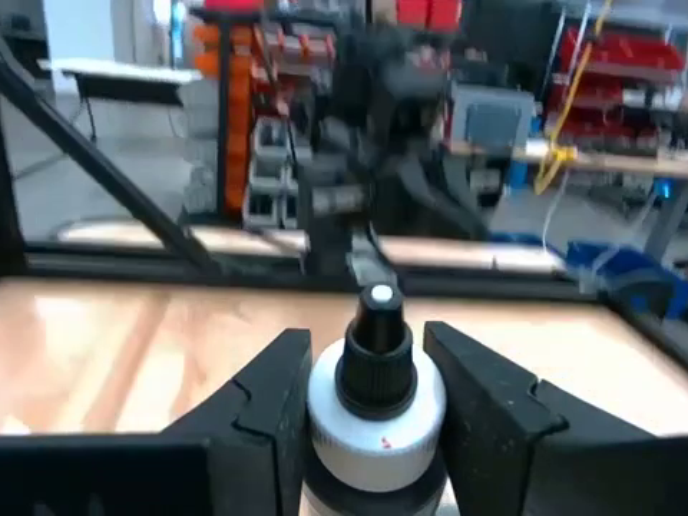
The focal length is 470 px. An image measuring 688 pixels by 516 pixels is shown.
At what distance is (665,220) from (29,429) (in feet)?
10.163

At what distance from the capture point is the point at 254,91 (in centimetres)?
212.8

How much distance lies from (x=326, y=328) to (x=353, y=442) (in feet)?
1.325

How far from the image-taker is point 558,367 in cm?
47.2

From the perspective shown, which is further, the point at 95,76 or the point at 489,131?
the point at 95,76

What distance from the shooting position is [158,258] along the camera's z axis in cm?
53.7

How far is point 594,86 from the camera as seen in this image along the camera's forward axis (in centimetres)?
404.8

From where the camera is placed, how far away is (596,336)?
53.8 cm

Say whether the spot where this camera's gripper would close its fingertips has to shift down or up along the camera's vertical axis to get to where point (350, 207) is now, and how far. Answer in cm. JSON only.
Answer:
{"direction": "up", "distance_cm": 5.7}

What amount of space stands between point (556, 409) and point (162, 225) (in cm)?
48.3

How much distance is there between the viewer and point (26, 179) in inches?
118.66

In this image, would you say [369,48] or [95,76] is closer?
[369,48]

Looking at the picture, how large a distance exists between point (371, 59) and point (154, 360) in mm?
314

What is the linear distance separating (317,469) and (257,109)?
2240 mm

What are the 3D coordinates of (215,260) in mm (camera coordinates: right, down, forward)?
(-147, 2, 525)

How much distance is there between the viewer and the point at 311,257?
0.540 meters

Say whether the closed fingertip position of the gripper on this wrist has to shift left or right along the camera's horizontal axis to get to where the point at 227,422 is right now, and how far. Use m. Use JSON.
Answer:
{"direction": "left", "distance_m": 0.021}

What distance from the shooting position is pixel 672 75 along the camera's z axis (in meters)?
3.904

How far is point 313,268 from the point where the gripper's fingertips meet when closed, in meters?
0.436

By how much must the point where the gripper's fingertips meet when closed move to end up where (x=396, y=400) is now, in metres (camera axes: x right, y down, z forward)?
(0.004, 0.006, -0.028)

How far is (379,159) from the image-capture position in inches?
13.25

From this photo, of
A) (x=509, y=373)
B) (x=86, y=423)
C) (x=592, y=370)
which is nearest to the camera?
(x=509, y=373)

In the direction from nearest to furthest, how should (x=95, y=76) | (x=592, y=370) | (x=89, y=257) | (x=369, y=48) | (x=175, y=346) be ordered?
(x=369, y=48)
(x=175, y=346)
(x=592, y=370)
(x=89, y=257)
(x=95, y=76)

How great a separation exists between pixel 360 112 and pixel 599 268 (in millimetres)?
2416

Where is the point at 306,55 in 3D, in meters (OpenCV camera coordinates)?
(-0.158, -0.836, 1.912)

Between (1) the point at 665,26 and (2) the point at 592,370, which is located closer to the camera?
(2) the point at 592,370

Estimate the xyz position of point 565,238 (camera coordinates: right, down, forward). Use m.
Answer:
(1.443, -0.126, 3.096)
